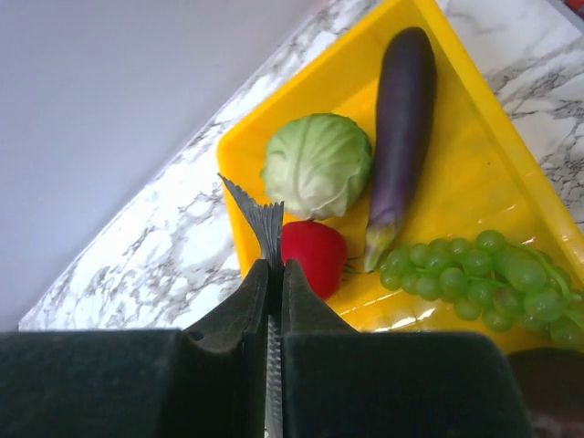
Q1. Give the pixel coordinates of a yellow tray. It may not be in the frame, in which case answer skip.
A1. <474, 164>

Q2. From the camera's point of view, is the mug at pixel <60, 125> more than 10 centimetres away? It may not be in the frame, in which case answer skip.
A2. skip

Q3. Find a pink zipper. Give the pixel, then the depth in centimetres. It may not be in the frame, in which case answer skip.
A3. skip

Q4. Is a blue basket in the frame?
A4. No

